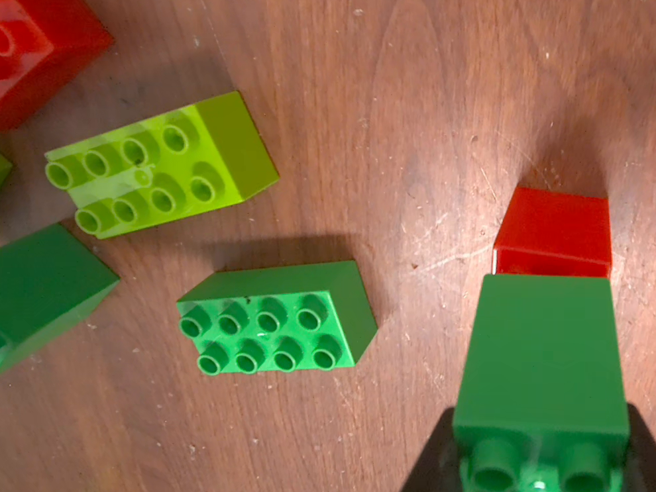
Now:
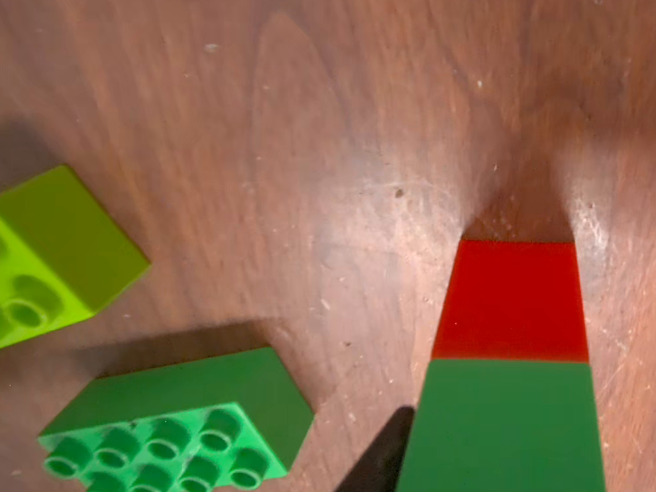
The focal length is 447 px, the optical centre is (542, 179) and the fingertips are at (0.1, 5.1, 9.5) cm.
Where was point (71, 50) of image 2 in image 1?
[262, 6]
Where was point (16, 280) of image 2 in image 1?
[198, 165]
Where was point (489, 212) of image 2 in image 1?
[542, 162]
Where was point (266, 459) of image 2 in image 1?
[341, 347]
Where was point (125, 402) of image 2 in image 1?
[240, 287]
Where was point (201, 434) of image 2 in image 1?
[298, 313]
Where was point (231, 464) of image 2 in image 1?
[314, 346]
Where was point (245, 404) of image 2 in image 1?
[333, 294]
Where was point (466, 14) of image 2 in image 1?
[543, 1]
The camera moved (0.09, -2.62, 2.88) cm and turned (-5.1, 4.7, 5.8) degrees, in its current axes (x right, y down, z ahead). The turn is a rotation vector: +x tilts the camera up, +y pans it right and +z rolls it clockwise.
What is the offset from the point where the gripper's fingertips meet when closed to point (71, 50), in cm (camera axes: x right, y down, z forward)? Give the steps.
Same point in image 1: (262, 6)
Lens distortion: small
Corrected for the turn = (262, 6) rotated by (5.1, -4.7, -5.8) degrees = (175, -19)
Shift in x = 175 - 71 = 104 px
Pixels from centre = 175 - 542 = -367 px
Depth = (focal length * move right - pixels from centre * move ahead) / shift = (447 * 0.09 - (-367) * 2.88) / 104 = (40.23 - (-1056.96)) / 104 = 1097.19 / 104 = 10.5 cm
Right of the camera ~ -11.1 cm
Down from the camera ~ -2.9 cm
From the fingertips = (right, down, depth) - fingertips = (-11.1, -2.9, 10.5) - (0.1, 5.1, 9.5) = (-11.2, -8.0, 1.0) cm
If I closed now, would that point be between the fingertips? no
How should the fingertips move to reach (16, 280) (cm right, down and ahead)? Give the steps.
Same point in image 1: (198, 165)
Lens distortion: small
Corrected for the turn = (198, 165) rotated by (5.1, -4.7, -5.8) degrees = (133, 162)
Shift in y = 162 - 280 = -118 px
Pixels from centre = 162 - 179 = -17 px
Depth = (focal length * move down - pixels from centre * move ahead) / shift = (447 * (-2.62) - (-17) * 2.88) / (-118) = (-1171.14 - (-48.96)) / (-118) = -1122.18 / (-118) = 9.5 cm
Right of the camera = (x - centre x) * depth / focal length = (16 - 542) * 9.5 / 447 = -11.2 cm
Down from the camera = (y - centre y) * depth / focal length = (280 - 179) * 9.5 / 447 = 2.1 cm
From the fingertips = (right, down, depth) - fingertips = (-11.2, 2.1, 9.5) - (0.1, 5.1, 9.5) = (-11.3, -3.0, 0.0) cm
If I closed now, would that point be between the fingertips? no
